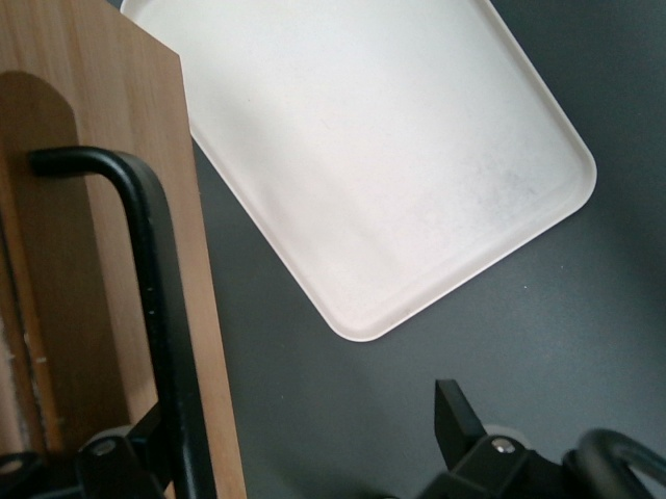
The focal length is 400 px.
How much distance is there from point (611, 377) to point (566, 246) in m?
0.132

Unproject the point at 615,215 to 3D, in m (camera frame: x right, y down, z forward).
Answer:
(0.241, -0.030, 0.345)

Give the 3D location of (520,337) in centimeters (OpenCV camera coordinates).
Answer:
(17.0, 8.2, 37.1)

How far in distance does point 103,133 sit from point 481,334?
0.341 meters

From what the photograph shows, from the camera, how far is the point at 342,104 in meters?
0.356

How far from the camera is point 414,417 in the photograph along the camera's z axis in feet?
1.296

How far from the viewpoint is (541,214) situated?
351 millimetres

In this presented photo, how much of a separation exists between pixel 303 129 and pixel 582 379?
347 mm

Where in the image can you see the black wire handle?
(157, 292)

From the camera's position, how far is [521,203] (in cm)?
35.2

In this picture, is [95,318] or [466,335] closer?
[95,318]

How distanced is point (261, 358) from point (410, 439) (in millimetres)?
170

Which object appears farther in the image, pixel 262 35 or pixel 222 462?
pixel 262 35

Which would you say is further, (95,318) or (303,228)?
(303,228)

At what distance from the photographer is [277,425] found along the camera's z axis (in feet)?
1.356

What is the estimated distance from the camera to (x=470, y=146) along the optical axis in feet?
1.146

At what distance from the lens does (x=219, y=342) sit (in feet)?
0.698

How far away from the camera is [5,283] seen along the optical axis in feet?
0.333
